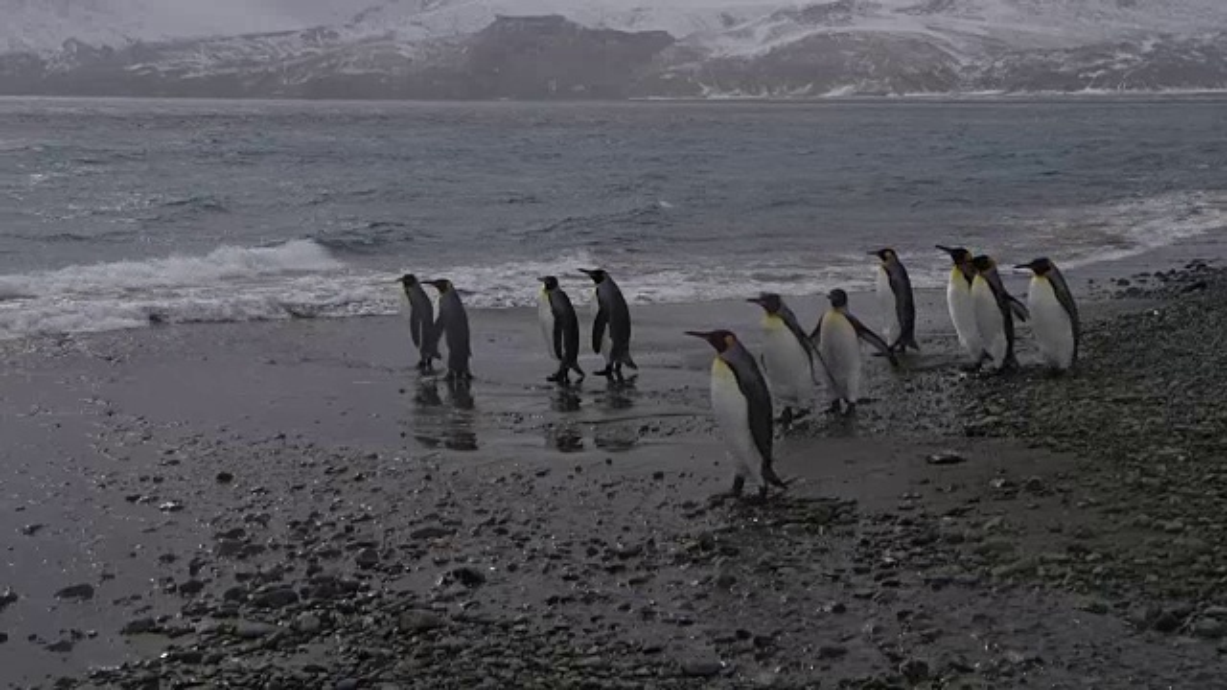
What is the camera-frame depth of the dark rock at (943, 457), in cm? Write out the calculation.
Opposite edges: (925, 458), (966, 458)
True span across the line of sight ≈ 19.5 cm
Apparent span = 966 - 925 = 41 px
Focal length ≈ 1330 px
Depth = focal length * true span / apparent span = 1330 * 19.5 / 41 = 632.6 cm
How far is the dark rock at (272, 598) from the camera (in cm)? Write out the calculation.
Opposite edges: (251, 599), (298, 595)
True span across the line of sight ≈ 16.9 cm
Apparent span = sqrt((298 - 251)^2 + (599 - 595)^2) = 47 px
Depth = focal length * true span / apparent span = 1330 * 16.9 / 47 = 478.2 cm
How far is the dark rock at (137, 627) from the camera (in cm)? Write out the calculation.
Opposite edges: (121, 631), (157, 627)
True span across the line of sight ≈ 12.4 cm
Apparent span = sqrt((157 - 121)^2 + (631 - 627)^2) = 36 px
Depth = focal length * true span / apparent span = 1330 * 12.4 / 36 = 458.1 cm
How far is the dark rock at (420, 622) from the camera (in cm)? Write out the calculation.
Opposite edges: (399, 622), (441, 619)
True span across the line of sight ≈ 14.3 cm
Apparent span = sqrt((441 - 399)^2 + (622 - 619)^2) = 42 px
Depth = focal length * true span / apparent span = 1330 * 14.3 / 42 = 452.8 cm
